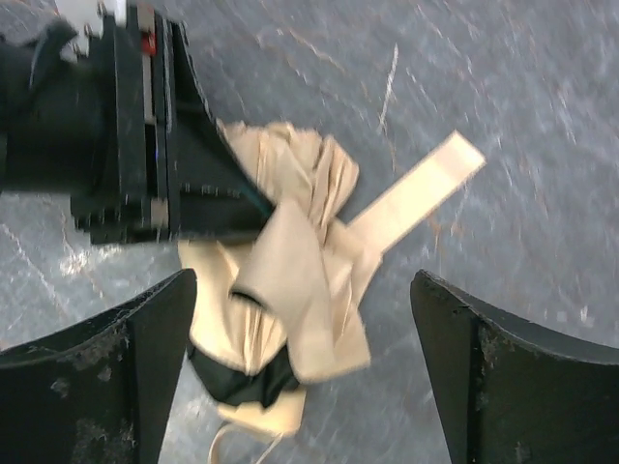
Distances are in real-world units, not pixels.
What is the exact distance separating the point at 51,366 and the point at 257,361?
0.441 feet

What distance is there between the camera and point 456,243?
10.68 inches

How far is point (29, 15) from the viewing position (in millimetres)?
259

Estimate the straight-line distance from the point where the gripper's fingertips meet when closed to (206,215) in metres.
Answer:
0.064

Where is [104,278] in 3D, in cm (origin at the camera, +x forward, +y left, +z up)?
(24.9, 13.4, -3.0)

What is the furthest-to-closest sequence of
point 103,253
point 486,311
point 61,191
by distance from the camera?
point 103,253, point 61,191, point 486,311

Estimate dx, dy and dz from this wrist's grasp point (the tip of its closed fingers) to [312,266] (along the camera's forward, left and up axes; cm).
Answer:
(3.3, -0.5, 0.2)

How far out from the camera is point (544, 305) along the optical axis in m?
0.273

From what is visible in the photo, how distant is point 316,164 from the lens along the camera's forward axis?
236 mm

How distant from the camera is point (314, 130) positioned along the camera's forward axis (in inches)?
10.60

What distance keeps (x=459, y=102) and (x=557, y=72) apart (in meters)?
0.085

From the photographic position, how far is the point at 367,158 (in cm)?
27.1

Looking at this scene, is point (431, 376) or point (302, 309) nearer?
point (431, 376)

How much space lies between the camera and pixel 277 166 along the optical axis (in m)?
0.221

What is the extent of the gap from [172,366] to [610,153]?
0.339 meters

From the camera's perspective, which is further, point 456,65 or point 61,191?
point 456,65

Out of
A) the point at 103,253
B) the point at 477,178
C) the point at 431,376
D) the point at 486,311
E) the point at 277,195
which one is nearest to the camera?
the point at 486,311

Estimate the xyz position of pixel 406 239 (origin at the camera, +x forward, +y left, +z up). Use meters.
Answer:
(0.269, -0.070, -0.004)

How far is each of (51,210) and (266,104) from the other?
0.529ft

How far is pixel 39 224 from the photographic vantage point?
0.815 feet

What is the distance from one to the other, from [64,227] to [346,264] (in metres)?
0.189

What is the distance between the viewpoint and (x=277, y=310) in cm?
16.5

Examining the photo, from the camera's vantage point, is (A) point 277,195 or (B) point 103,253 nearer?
(A) point 277,195

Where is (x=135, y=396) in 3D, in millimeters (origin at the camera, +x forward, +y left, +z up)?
(97, 44, -42)

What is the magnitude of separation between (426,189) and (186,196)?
0.172m

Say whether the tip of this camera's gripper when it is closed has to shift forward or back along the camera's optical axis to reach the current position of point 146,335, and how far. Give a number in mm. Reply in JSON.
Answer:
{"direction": "back", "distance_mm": 46}

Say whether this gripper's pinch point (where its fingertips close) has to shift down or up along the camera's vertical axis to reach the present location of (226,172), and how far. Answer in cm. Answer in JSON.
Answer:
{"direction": "up", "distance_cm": 4.9}
